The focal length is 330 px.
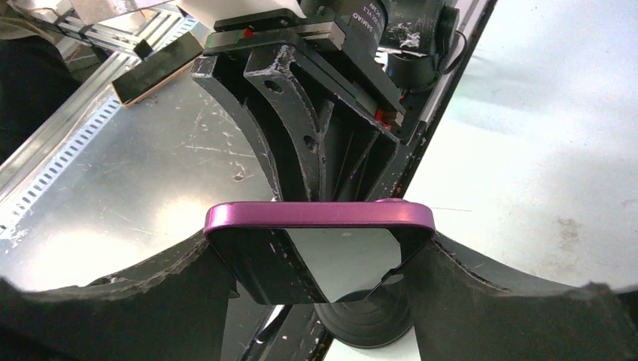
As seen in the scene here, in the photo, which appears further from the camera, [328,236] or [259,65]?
[259,65]

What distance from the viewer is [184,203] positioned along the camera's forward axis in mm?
423

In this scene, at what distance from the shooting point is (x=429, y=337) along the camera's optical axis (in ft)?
0.349

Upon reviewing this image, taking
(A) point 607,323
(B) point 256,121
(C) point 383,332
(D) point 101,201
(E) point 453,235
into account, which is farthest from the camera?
(D) point 101,201

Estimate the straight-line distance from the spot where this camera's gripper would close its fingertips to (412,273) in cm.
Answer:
4.7

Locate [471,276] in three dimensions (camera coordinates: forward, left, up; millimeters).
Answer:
(78, -36, -23)

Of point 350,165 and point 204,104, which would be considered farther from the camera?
point 204,104

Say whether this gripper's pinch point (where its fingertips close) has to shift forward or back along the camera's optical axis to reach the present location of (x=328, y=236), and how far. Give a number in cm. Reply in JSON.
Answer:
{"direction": "back", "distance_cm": 5.1}

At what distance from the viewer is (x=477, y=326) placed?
7.3 cm

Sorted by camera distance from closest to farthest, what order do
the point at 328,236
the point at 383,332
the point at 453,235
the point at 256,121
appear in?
the point at 328,236 < the point at 256,121 < the point at 383,332 < the point at 453,235

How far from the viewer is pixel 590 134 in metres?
0.367

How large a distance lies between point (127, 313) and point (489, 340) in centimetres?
7.4

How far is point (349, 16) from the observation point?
14.9 centimetres

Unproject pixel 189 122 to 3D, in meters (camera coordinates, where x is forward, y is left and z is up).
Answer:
(0.486, 0.200, 0.087)

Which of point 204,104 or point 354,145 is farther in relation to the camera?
point 204,104

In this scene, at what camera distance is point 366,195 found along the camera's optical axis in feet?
0.634

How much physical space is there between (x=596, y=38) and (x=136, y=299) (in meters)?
0.579

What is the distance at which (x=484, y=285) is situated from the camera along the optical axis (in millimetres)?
70

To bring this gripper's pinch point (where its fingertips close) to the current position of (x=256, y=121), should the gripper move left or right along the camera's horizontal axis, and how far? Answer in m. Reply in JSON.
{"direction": "left", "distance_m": 0.031}

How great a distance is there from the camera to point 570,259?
31.3 centimetres

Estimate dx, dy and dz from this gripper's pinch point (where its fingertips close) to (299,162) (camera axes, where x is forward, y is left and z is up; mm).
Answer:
(12, 10, 27)

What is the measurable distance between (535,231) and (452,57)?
0.256m

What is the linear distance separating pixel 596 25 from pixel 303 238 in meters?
0.552

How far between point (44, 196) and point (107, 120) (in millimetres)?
145

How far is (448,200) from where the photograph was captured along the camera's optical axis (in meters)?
0.363

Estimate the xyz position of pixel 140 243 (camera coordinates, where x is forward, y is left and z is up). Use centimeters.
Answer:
(40.8, 23.0, -7.9)

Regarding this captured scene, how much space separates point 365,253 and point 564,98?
42.2 centimetres
